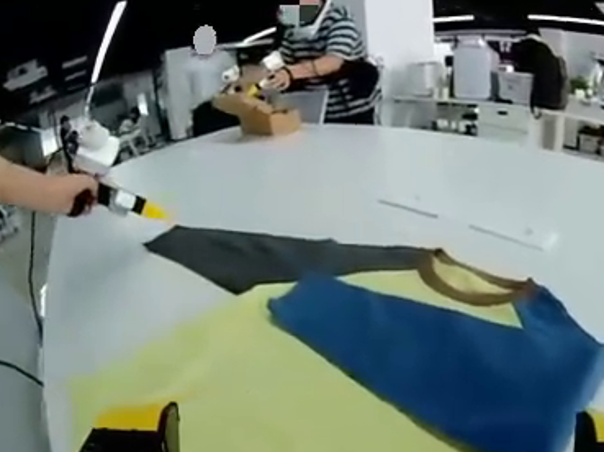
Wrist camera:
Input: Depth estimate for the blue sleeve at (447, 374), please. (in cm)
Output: That's 22.7 cm.
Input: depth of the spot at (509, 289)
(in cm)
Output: 29.9 cm, roughly.
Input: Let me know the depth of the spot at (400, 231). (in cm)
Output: It's about 46.2 cm away.
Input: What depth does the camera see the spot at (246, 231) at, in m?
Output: The camera is 0.538 m from the spot at (246, 231).
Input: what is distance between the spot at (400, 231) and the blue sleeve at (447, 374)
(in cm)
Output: Around 25.9 cm.
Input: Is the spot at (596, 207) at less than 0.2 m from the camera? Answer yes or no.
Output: no
